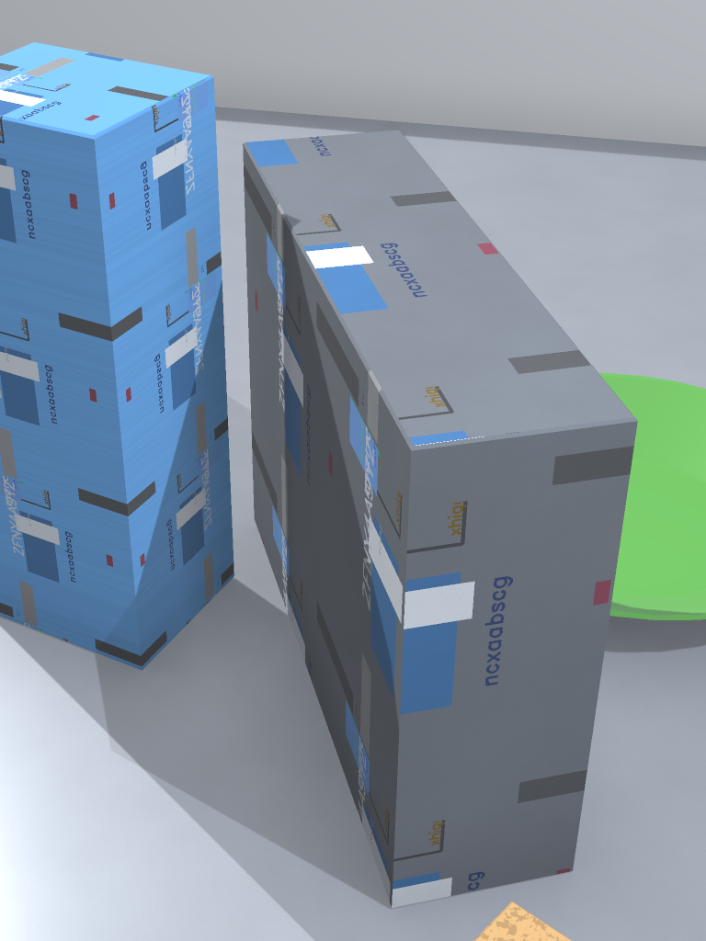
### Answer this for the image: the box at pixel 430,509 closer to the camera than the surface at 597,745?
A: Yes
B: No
A: Yes

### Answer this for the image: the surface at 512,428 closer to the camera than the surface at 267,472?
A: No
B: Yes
B: Yes

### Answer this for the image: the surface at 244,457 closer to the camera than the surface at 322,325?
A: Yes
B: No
B: No

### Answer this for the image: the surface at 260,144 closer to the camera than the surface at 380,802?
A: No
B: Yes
A: No

